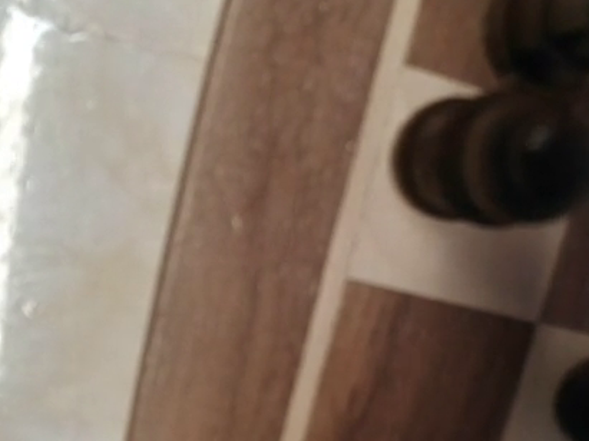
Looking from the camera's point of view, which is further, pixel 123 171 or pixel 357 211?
pixel 123 171

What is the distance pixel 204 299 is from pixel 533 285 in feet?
0.16

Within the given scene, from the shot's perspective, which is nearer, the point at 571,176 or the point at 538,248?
the point at 571,176

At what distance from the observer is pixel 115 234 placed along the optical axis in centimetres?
12.5

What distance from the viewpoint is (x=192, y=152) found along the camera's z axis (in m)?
0.10

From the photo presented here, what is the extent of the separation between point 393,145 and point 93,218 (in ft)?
0.18

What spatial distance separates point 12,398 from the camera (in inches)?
5.01

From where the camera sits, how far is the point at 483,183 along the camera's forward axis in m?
0.07

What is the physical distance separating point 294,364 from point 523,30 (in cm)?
5.6

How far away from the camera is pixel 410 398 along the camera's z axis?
4.13 inches

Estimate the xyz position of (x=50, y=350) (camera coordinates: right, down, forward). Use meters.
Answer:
(-0.044, 0.023, 0.127)

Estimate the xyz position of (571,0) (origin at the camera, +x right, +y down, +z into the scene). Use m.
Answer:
(0.032, -0.026, 0.081)

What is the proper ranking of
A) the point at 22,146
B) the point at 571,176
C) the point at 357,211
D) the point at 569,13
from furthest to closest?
the point at 22,146 → the point at 357,211 → the point at 569,13 → the point at 571,176

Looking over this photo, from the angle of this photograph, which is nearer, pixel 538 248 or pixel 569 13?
pixel 569 13

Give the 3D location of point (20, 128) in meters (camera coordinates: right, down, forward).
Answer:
(-0.047, -0.016, 0.122)

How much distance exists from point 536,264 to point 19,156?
0.284ft

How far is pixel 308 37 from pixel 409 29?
1.4cm

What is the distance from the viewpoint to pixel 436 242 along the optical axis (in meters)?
0.10

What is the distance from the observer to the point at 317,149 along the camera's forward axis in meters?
0.10

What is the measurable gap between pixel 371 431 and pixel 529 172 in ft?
0.19

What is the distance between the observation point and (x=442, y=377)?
0.10 meters

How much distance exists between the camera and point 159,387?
0.338ft

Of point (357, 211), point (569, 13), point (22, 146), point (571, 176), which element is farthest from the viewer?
point (22, 146)
